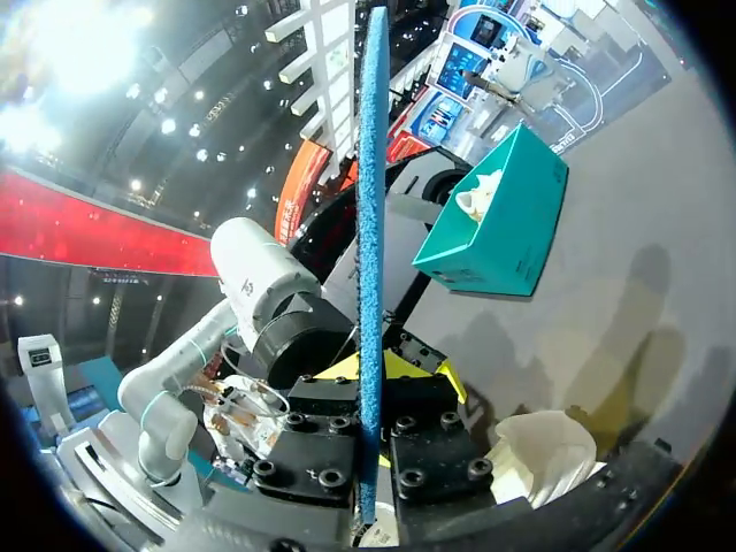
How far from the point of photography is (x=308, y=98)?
17.330 ft

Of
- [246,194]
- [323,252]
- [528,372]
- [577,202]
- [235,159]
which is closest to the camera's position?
[528,372]

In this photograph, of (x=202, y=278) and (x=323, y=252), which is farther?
(x=202, y=278)

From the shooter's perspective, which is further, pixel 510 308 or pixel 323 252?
pixel 323 252

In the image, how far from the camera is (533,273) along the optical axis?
0.328 m

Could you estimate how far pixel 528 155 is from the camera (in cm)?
34.2

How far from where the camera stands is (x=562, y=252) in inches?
11.62

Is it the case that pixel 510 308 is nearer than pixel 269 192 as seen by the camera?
Yes

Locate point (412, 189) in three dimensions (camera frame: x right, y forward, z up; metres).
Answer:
(0.453, 2.710, 0.879)

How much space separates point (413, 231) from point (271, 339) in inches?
103.22

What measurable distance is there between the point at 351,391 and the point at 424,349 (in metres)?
0.121

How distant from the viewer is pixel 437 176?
267.4 cm

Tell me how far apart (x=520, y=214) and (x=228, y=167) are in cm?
616.2

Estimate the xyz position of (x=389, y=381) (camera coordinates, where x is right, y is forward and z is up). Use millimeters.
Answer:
(6, 84, -44)

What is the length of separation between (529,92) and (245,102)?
6.513 m

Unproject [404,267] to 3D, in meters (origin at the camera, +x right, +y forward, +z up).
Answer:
(0.341, 2.660, -0.026)

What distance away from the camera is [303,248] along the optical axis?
2.688 meters

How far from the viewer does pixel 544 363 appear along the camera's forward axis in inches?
8.89

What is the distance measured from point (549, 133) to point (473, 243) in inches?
171.69

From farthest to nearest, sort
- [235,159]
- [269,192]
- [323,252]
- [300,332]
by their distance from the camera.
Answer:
[269,192]
[235,159]
[323,252]
[300,332]

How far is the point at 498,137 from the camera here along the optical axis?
14.776ft

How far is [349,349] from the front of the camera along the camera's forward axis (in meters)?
0.208

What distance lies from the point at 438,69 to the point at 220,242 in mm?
7633
